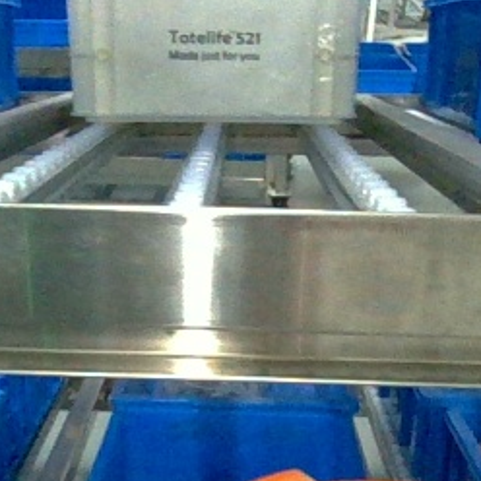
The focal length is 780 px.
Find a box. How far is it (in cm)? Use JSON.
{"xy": [187, 28], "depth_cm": 99.9}
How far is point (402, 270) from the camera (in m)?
0.42
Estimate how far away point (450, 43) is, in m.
1.10
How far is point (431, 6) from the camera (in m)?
1.04
